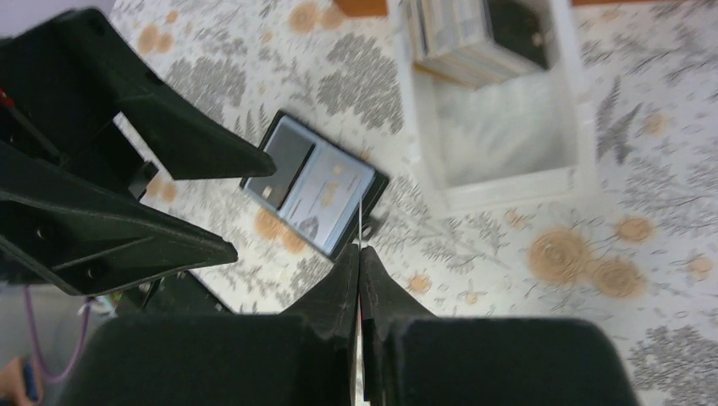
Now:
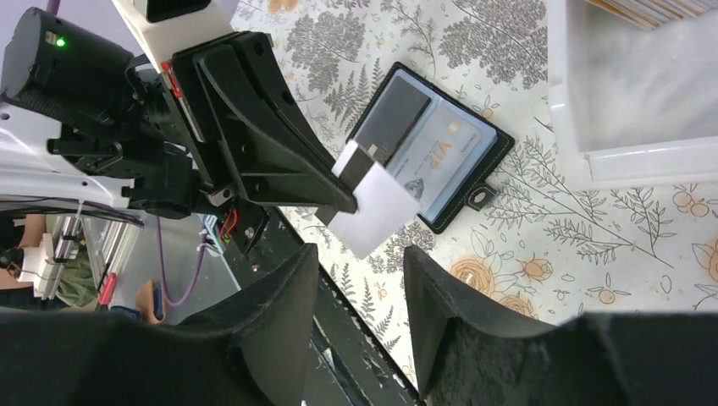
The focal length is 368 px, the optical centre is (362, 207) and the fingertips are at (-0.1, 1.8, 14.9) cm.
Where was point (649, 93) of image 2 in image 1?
[480, 138]
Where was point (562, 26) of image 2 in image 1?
[409, 86]
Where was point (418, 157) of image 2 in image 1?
[310, 197]
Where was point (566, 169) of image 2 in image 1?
[429, 203]
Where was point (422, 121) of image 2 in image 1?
[309, 164]
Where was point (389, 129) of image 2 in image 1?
[280, 173]
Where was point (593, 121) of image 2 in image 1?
[446, 161]
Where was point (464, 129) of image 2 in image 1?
[347, 170]
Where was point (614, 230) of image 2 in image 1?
[470, 245]
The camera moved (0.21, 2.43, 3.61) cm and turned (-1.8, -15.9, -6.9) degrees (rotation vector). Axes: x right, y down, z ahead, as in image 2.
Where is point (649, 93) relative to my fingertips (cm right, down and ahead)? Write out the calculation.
In image 1: (480, 138)
Lens distortion: small
With the camera's turn undone = (480, 138) rotated by (1.8, 15.9, 6.9) degrees = (618, 139)
Disparity in y = 139 − 93 = 46 px
Pixels from centre = 139 − 207 = -68 px
Depth = (focal length × move down − pixels from centre × move ahead) ÷ disparity = (368 × 2.43 − (-68) × 3.61) ÷ 46 = (894.24 − (-245.48)) ÷ 46 = 1139.72 ÷ 46 = 24.8 cm
Right of the camera ≈ 19.7 cm
Down from the camera ≈ -7.8 cm
From the fingertips = (right, down, depth) − fingertips = (19.7, -7.8, 24.8) − (-0.1, 1.8, 14.9) = (19.8, -9.6, 9.9) cm
If I closed now, would that point be between the fingertips? no
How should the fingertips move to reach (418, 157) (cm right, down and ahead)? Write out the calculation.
In image 1: (310, 197)
Lens distortion: small
With the camera's turn undone = (310, 197) rotated by (1.8, 15.9, 6.9) degrees = (415, 185)
Disparity in y = 185 − 157 = 28 px
Pixels from centre = 185 − 207 = -22 px
Depth = (focal length × move down − pixels from centre × move ahead) ÷ disparity = (368 × 2.43 − (-22) × 3.61) ÷ 28 = (894.24 − (-79.42)) ÷ 28 = 973.66 ÷ 28 = 34.8 cm
Right of the camera = (x − centre x) × depth ÷ focal length = (418 − 362) × 34.8 ÷ 368 = 5.3 cm
Down from the camera = (y − centre y) × depth ÷ focal length = (157 − 207) × 34.8 ÷ 368 = -4.7 cm
From the fingertips = (right, down, depth) − fingertips = (5.3, -4.7, 34.8) − (-0.1, 1.8, 14.9) = (5.4, -6.5, 19.9) cm
If I closed now, would that point be between the fingertips? no
